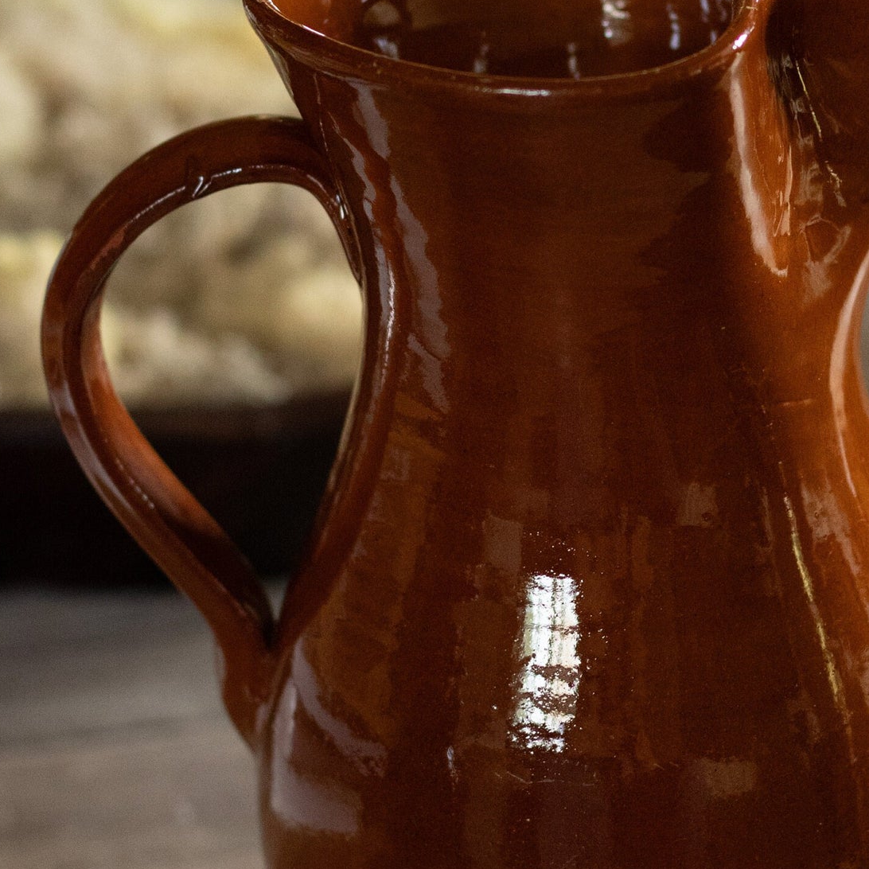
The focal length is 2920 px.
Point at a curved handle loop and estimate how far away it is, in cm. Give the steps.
Location: (110, 418)
Edges: (165, 143), (252, 742)
Apparent size = sqrt((252 - 165)^2 + (742 - 143)^2) = 605 px
Actual size: about 11.2 cm
Depth = focal length * actual size / apparent size = 2920 * 11.2 / 605 = 54.1 cm
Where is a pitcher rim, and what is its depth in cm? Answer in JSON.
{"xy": [633, 80], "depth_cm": 45.8}
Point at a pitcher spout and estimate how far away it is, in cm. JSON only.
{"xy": [832, 88], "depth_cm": 49.8}
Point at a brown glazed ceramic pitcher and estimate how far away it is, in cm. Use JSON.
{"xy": [586, 529], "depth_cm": 49.2}
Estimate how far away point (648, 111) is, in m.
0.462
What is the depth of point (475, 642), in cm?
49.8
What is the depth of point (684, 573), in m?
0.493
